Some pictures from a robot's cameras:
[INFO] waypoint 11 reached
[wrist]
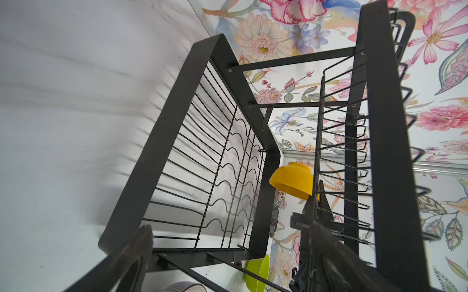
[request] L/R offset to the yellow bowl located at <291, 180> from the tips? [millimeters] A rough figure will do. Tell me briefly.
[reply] Approximately 126 mm right.
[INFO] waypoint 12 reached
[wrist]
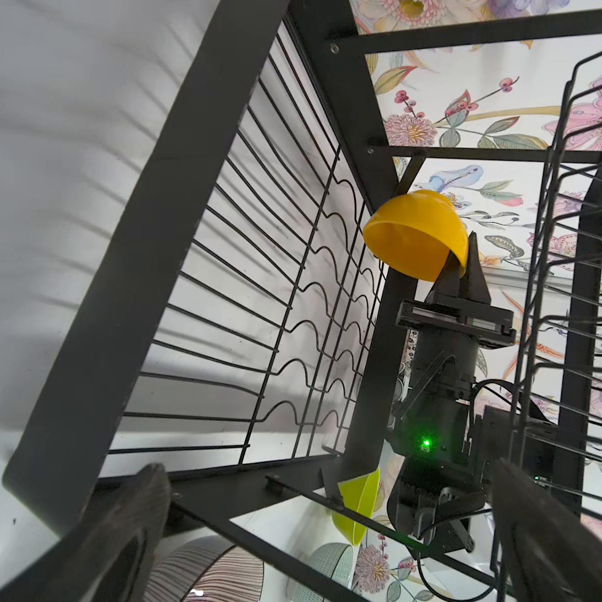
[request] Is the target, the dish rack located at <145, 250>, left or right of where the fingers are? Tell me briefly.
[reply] Left!
